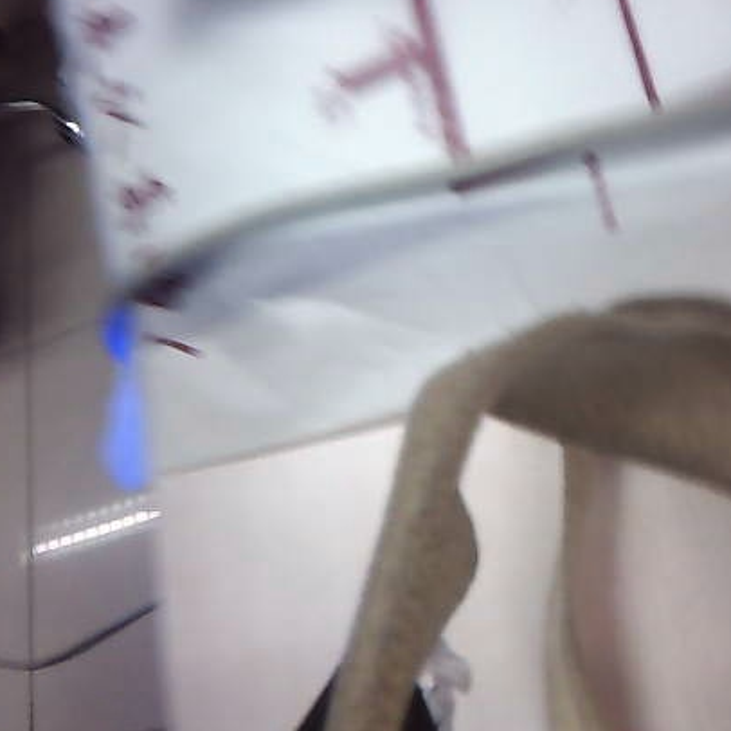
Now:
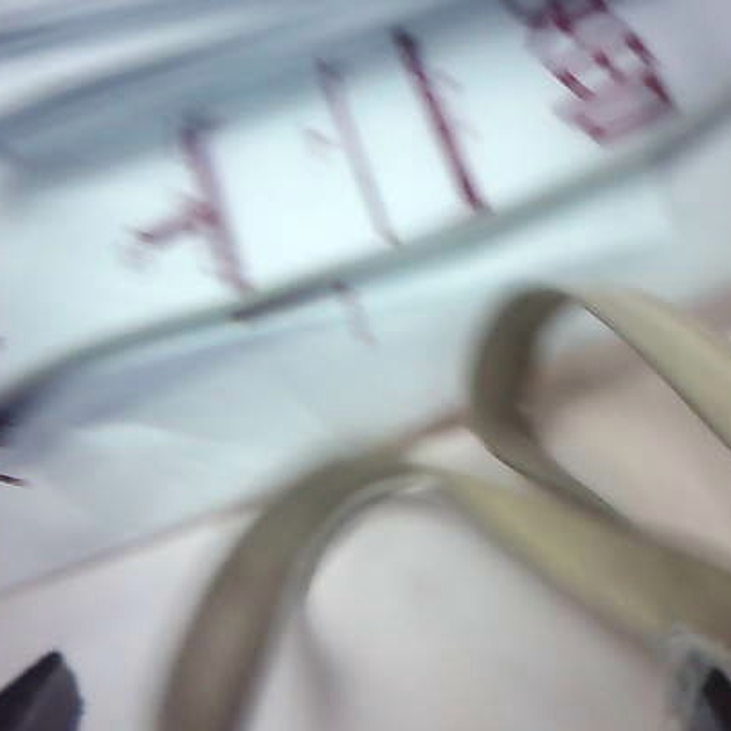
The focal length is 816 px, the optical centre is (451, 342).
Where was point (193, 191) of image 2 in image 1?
[405, 26]
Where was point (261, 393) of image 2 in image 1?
[475, 279]
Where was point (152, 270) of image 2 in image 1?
[348, 123]
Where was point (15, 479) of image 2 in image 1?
[189, 348]
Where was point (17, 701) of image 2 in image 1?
on the gripper
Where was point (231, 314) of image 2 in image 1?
[446, 182]
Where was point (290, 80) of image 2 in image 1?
out of view
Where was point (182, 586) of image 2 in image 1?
[374, 487]
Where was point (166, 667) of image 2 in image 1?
[355, 573]
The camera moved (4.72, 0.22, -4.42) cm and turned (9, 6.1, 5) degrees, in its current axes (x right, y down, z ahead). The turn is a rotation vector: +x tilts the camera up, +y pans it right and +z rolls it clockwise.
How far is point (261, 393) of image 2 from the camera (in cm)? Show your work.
Same point in image 1: (475, 279)
Lens distortion: small
Without the rotation = (475, 279) rotated by (-9, -6.1, -5) degrees = (388, 409)
Disparity in x = 388 − 261 = 127 px
Pixels from centre = 388 − 451 = -63 px
Depth = (focal length × move right − pixels from centre × move ahead) / disparity = (816 × 4.72 − (-63) × (-4.42)) / 127 = (3851.52 − 278.46) / 127 = 3573.06 / 127 = 28.1 cm
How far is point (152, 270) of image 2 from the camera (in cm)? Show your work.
Same point in image 1: (348, 123)
Lens distortion: small
Without the rotation = (348, 123) rotated by (-9, -6.1, -5) degrees = (249, 266)
Disparity in x = 249 − 152 = 97 px
Pixels from centre = 249 − 451 = -202 px
Depth = (focal length × move right − pixels from centre × move ahead) / disparity = (816 × 4.72 − (-202) × (-4.42)) / 97 = (3851.52 − 892.84) / 97 = 2958.68 / 97 = 30.5 cm
